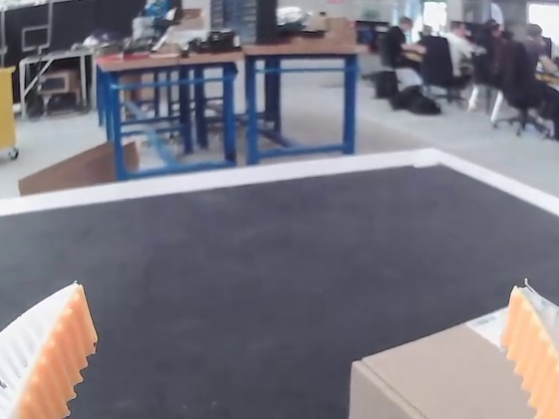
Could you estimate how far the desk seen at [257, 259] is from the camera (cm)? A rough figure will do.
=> Approx. 72 cm
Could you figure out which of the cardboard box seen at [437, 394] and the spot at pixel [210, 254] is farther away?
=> The spot at pixel [210, 254]
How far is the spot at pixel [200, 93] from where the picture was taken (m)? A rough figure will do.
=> Approx. 4.31 m
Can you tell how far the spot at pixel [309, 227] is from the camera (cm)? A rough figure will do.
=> Approx. 83 cm
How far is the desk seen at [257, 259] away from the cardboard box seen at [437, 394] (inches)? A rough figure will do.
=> Approx. 17 in
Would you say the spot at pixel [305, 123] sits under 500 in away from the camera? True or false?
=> True
